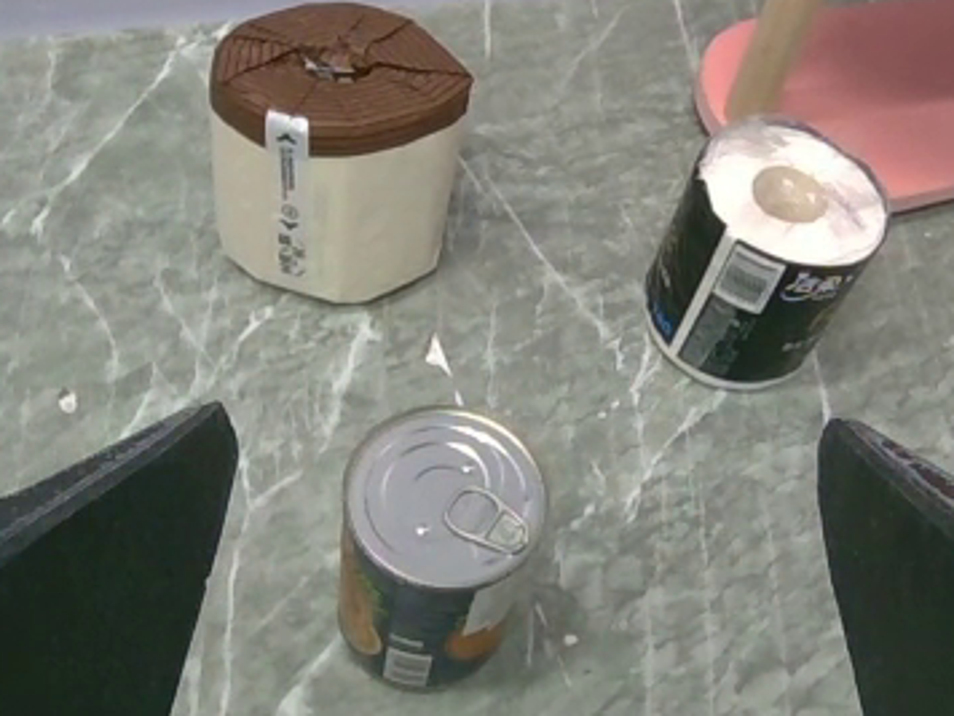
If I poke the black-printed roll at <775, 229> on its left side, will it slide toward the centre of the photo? no
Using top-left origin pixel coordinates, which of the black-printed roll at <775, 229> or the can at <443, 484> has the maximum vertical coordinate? the can
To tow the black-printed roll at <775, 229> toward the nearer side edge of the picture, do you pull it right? yes
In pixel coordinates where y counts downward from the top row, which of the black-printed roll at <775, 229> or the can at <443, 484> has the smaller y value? the black-printed roll
